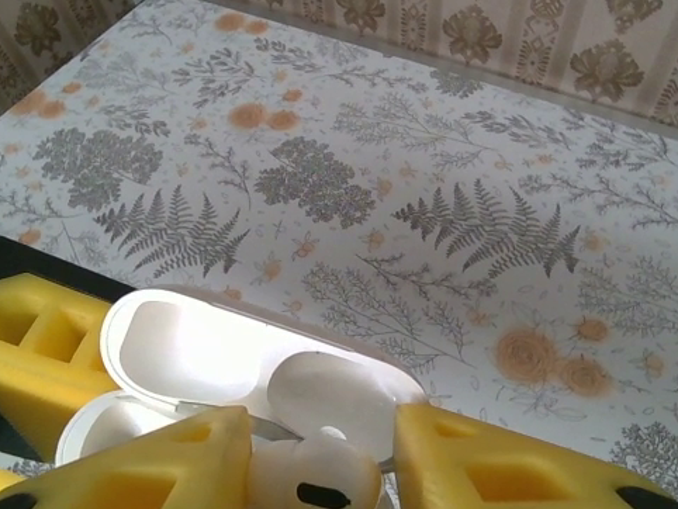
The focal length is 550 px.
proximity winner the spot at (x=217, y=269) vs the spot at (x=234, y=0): The spot at (x=217, y=269).
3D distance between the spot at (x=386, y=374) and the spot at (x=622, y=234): 0.442 metres.
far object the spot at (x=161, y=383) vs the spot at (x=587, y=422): The spot at (x=587, y=422).
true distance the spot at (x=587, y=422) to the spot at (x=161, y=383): 0.369 metres.
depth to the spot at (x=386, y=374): 0.094 metres.
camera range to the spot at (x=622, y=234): 0.470 metres.
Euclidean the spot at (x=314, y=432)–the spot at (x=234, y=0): 0.756 metres.
